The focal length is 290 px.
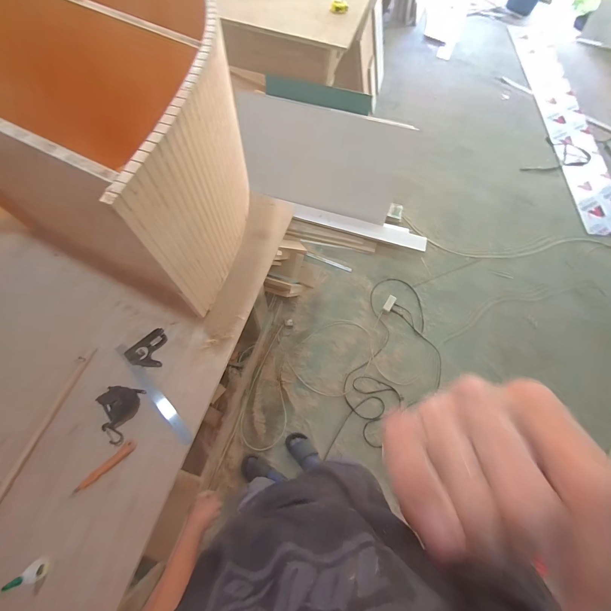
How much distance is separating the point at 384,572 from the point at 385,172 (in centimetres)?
187.9

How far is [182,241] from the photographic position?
0.564 metres

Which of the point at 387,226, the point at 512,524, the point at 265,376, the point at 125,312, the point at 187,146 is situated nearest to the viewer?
the point at 512,524

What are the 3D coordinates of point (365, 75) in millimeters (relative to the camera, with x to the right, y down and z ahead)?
(405, -1539, 1963)

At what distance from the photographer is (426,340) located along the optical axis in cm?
161.5

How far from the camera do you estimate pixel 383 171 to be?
177.3 cm

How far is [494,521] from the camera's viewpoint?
105 millimetres

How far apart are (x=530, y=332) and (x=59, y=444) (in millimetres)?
2139

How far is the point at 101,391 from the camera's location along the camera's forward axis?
2.295 feet

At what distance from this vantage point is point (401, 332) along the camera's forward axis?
1.657 meters

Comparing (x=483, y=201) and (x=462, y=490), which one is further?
(x=483, y=201)

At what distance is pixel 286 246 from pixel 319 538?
1.096 metres

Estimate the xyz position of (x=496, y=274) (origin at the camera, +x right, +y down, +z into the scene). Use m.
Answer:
(1.155, -0.186, 1.776)

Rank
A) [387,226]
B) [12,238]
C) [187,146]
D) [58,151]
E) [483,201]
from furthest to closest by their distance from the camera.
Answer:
[483,201], [387,226], [12,238], [187,146], [58,151]

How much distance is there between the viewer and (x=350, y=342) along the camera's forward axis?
1.592 m

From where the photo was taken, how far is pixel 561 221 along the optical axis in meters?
1.916

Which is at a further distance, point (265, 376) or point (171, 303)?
point (265, 376)

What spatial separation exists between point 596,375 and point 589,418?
0.238 meters

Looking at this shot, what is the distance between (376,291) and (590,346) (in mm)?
1270

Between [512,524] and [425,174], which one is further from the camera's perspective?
[425,174]

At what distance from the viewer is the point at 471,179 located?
7.263ft

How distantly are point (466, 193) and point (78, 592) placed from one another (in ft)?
8.683

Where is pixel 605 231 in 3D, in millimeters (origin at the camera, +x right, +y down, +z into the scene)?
(2040, -501, 1995)
